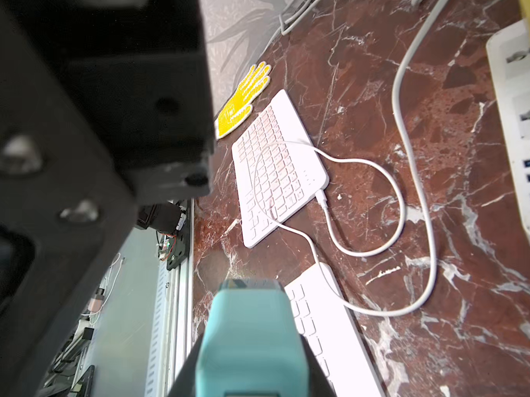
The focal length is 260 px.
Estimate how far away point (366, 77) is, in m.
0.33
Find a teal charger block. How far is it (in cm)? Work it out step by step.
Pixel: (251, 356)
Endpoints: (198, 356), (305, 356)
Span in pixels = 305 − 198 = 107 px
Physical span ≈ 2.6 cm
Depth = focal length × physical span ÷ span in pixels = 260 × 2.6 ÷ 107 = 6.3 cm
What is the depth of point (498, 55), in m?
0.19
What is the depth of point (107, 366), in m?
0.59
